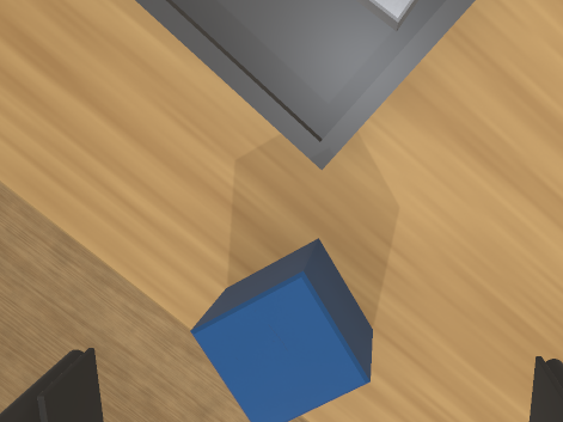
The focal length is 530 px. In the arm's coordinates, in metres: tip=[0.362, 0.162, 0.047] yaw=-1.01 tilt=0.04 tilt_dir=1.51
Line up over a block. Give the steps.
Block: at (288, 338)
Going straight down, the gripper lands at: (349, 247)
Offset right in the picture ≈ -0.018 m
Offset up in the picture ≈ -0.019 m
Picture right, in the arm's axes = (cos(yaw), sin(yaw)) = (cos(-1.01), sin(-1.01)) = (0.532, -0.847)
Picture up, in the arm's axes = (-sin(yaw), cos(yaw)) = (0.847, 0.532)
Move = offset right × picture right + offset up × picture up = -0.018 × (0.532, -0.847) + (-0.019) × (0.847, 0.532) = (-0.026, 0.005) m
Goal = tip + move = (0.362, 0.162) + (-0.026, 0.005) = (0.336, 0.167) m
Length of the move = √((-0.026)² + 0.005²) = 0.026 m
Lined up before the move (within 0.02 m)? 0.026 ≥ 0.02, so no
